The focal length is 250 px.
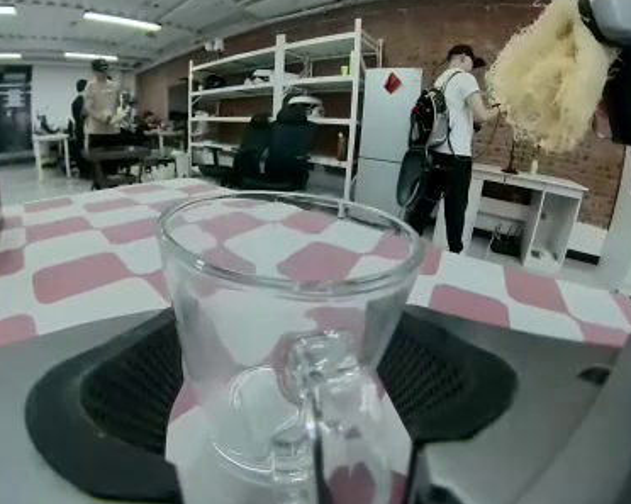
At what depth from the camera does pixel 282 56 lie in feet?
7.49

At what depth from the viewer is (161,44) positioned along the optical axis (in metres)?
3.64

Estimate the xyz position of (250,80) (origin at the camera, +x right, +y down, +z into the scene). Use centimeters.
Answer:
(-81.3, -216.1, 269.2)

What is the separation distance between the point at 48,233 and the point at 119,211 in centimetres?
10.8

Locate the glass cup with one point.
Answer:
(289, 328)

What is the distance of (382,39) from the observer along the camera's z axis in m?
2.22

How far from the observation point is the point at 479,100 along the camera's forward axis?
1.42 m

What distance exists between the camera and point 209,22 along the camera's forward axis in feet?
10.15

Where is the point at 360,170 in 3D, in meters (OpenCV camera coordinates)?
(0.449, -0.772, 2.386)

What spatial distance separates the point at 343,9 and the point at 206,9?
2294 millimetres

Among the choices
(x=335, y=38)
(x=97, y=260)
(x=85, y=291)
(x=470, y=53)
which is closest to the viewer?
(x=85, y=291)

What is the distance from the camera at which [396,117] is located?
2.02 m

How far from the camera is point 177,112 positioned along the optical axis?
408.4cm

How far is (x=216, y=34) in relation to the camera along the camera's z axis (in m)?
3.29

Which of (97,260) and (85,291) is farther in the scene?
(97,260)

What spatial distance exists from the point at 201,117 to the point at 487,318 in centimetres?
423.0

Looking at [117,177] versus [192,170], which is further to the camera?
[192,170]

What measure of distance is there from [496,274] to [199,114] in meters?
4.41
